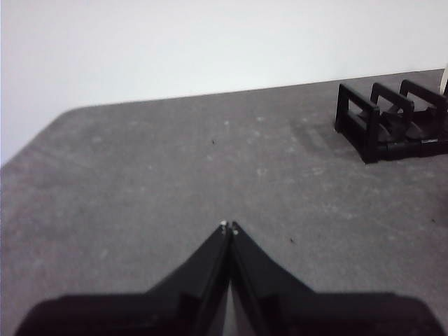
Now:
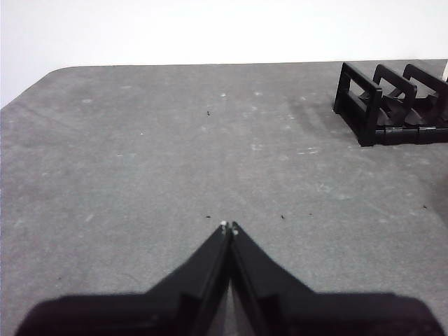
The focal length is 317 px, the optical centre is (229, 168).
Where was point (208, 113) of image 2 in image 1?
[213, 142]
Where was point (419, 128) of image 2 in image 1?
[421, 141]
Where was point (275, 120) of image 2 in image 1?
[278, 144]
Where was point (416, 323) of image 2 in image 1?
on the gripper
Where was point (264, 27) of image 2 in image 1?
[262, 55]
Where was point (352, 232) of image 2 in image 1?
[362, 252]
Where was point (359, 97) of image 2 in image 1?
[359, 115]
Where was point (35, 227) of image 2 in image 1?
[52, 267]
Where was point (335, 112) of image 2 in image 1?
[337, 131]
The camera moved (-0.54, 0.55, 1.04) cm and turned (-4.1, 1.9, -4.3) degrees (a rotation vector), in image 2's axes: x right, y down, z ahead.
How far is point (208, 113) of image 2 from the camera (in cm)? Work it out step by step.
Same point in image 1: (213, 142)
Lens distortion: small
With the camera's turn undone = (213, 142) rotated by (4.1, -1.9, 4.3) degrees = (205, 117)
Disparity in y = 117 − 113 = 4 px, too small to triangulate
Estimated depth ≈ 51.7 cm
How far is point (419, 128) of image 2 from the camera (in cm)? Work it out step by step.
Same point in image 1: (421, 141)
Lens distortion: small
With the camera's turn undone = (421, 141) rotated by (4.1, -1.9, 4.3) degrees = (410, 133)
Disparity in x = 410 − 419 = -9 px, too small to triangulate
Estimated depth ≈ 42.1 cm
